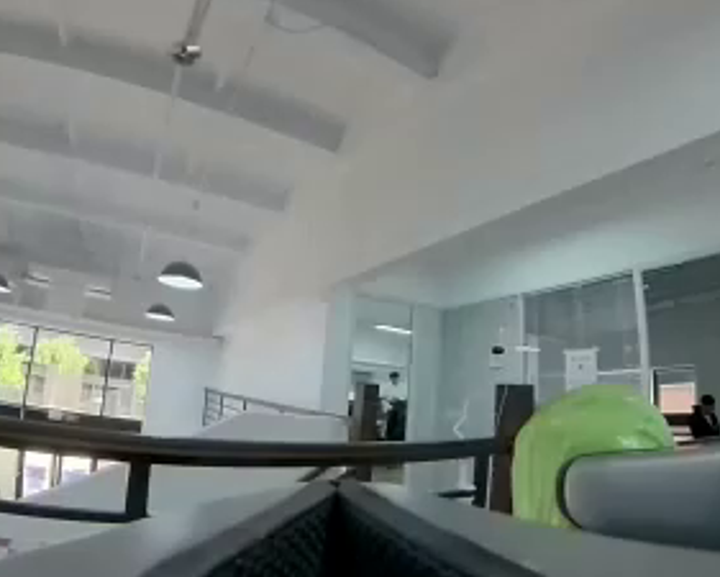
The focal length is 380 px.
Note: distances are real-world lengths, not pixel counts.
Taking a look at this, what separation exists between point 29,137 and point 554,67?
4992 millimetres

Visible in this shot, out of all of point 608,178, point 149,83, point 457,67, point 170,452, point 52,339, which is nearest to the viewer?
point 170,452

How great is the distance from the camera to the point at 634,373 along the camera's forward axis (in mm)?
2976

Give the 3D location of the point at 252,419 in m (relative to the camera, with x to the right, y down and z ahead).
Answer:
(-0.722, 0.885, 2.468)

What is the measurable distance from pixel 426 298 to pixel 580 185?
314.0cm

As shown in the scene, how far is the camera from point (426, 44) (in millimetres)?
2630

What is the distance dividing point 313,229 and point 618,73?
10.026 ft

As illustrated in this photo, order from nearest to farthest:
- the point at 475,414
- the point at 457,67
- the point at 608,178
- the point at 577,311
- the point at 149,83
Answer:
the point at 608,178, the point at 457,67, the point at 149,83, the point at 577,311, the point at 475,414

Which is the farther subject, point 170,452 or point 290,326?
point 290,326

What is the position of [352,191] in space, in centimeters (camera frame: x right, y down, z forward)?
(-6.6, -89.0, 347.6)

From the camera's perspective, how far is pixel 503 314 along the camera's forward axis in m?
4.259

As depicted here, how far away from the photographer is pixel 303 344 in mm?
4254

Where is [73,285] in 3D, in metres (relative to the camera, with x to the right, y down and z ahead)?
(-4.633, -0.067, 5.351)

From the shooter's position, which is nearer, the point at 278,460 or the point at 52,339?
the point at 278,460

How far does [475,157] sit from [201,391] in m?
5.443

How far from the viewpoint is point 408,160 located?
282.6 centimetres

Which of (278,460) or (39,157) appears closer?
(278,460)

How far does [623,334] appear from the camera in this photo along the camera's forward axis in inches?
122.97

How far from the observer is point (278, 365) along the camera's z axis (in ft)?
15.283

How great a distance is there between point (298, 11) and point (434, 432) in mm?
4479

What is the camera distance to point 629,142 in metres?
1.437

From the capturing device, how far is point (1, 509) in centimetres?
66.9

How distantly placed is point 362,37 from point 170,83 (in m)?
1.820
